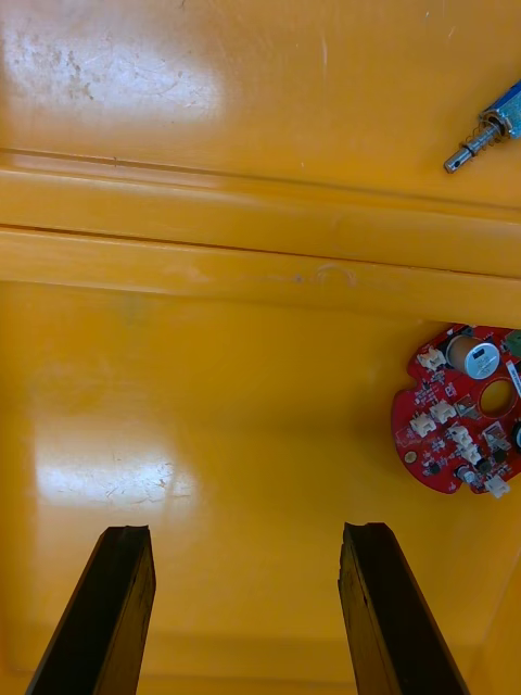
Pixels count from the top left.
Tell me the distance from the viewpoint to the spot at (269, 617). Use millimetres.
258 millimetres
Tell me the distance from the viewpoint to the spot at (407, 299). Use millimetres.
127 millimetres
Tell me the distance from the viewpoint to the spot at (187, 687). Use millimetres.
272 millimetres
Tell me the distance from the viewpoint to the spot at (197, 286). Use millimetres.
125 millimetres
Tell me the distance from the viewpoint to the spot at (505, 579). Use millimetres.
252 millimetres
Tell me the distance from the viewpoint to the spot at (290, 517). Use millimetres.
232 millimetres
